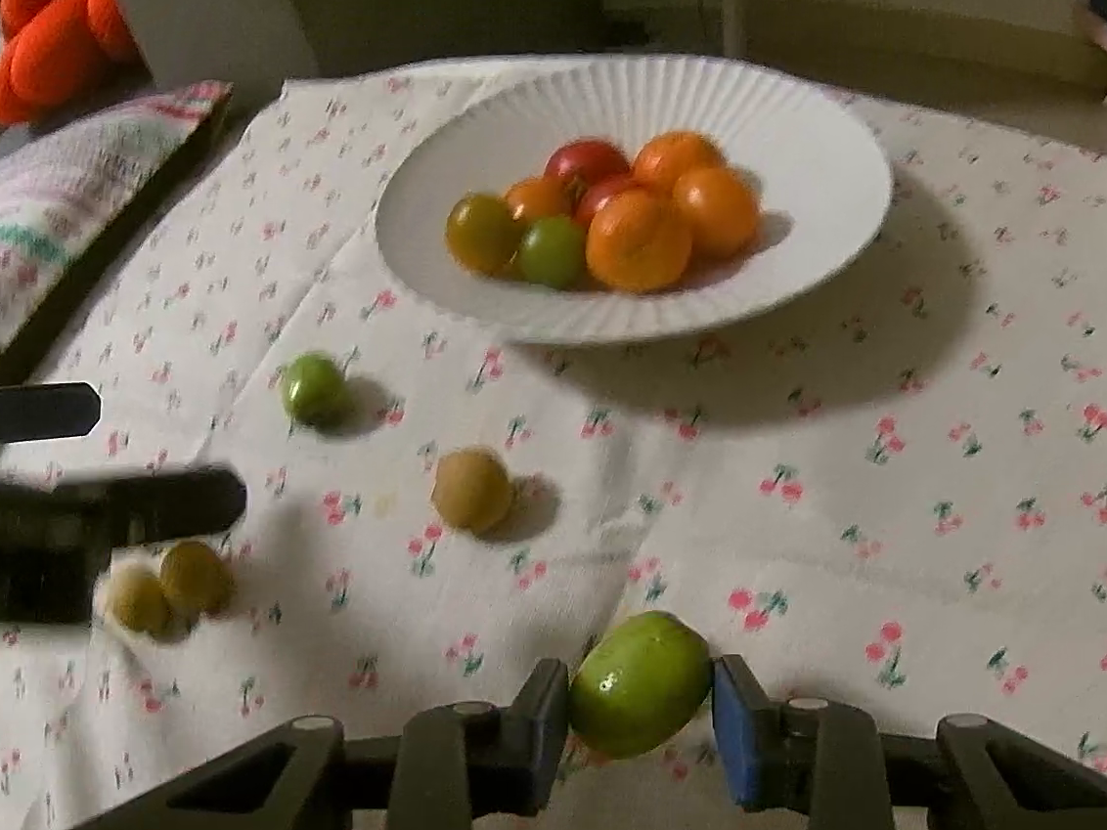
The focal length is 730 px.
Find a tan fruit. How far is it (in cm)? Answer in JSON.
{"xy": [471, 492], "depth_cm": 22.1}
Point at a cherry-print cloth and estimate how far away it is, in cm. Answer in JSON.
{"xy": [1037, 480], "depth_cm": 22.3}
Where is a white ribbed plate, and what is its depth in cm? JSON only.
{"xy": [469, 128], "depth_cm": 31.0}
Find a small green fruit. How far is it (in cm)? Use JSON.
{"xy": [315, 389], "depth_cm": 25.4}
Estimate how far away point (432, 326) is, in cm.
29.3
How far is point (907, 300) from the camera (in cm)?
27.7
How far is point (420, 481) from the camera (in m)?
0.250
